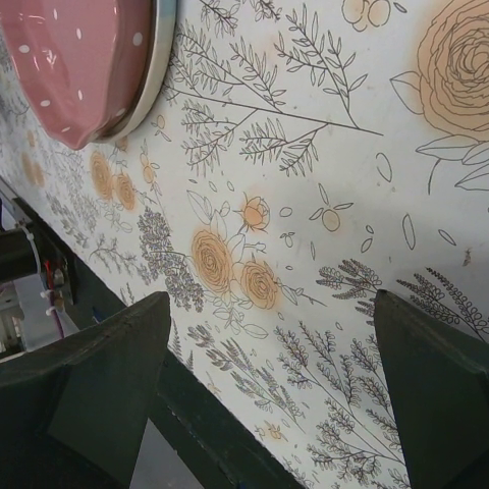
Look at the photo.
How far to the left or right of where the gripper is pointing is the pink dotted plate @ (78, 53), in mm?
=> 122 left
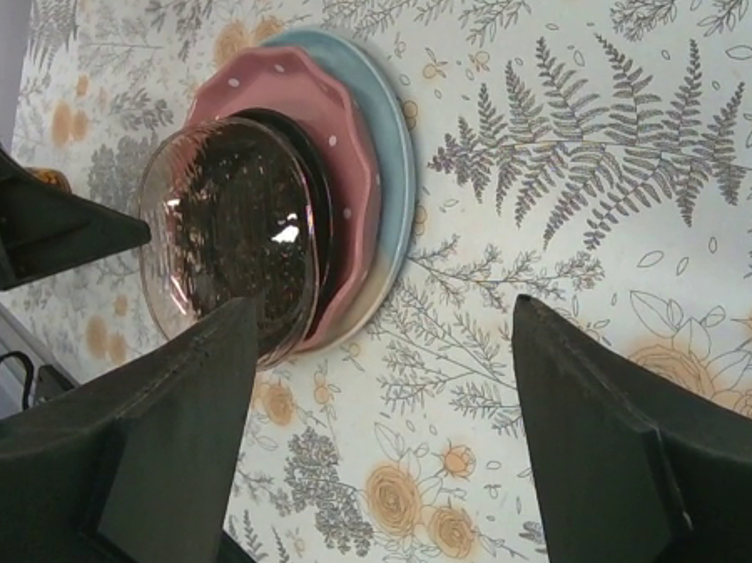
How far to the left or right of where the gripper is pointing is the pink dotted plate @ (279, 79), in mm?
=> 69 left
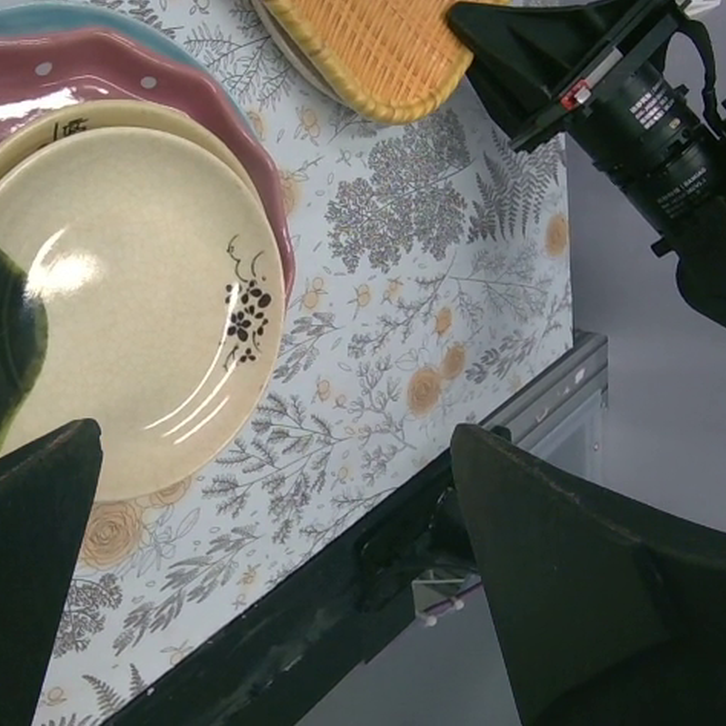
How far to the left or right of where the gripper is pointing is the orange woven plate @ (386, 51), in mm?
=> 61 right
